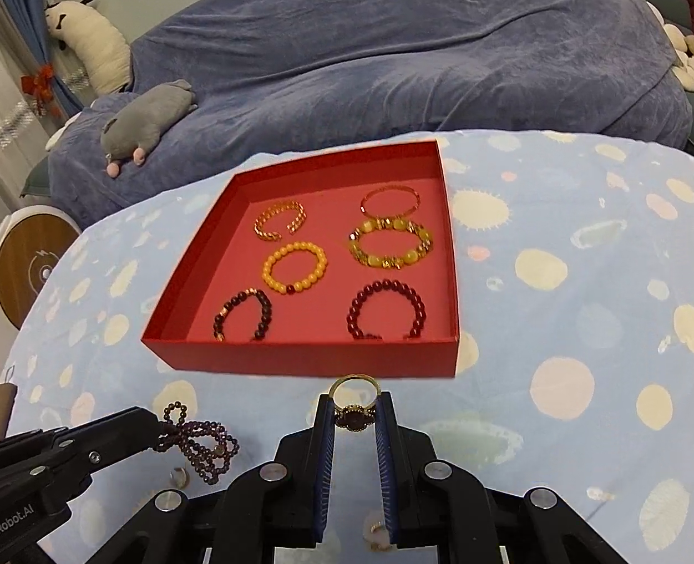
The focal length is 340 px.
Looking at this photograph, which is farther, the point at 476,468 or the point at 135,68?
the point at 135,68

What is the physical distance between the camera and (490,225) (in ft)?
0.981

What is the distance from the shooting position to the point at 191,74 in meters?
1.191

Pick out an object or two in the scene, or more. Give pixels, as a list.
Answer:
- gold ring (354,398)
- purple bead strand (199,442)
- dark red bracelet (386,309)

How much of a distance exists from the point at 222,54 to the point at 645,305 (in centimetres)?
151.3

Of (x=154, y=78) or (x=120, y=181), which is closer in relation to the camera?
(x=120, y=181)

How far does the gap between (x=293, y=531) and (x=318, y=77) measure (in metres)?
1.110

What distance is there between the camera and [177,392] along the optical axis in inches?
10.32

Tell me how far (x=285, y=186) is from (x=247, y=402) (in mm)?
261

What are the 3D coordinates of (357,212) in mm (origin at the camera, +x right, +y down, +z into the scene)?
(11, -73, 355)

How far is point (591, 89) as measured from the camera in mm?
649

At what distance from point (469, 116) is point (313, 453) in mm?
887

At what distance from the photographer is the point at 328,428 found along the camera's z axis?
0.098 metres

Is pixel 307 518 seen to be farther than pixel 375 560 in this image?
No

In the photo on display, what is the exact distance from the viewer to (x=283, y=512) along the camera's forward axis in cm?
6.3

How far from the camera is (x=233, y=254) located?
0.364 m

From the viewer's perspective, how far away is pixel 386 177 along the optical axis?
1.226 ft

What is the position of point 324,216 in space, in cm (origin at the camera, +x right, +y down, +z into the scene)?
(-2.4, -7.1, 36.6)
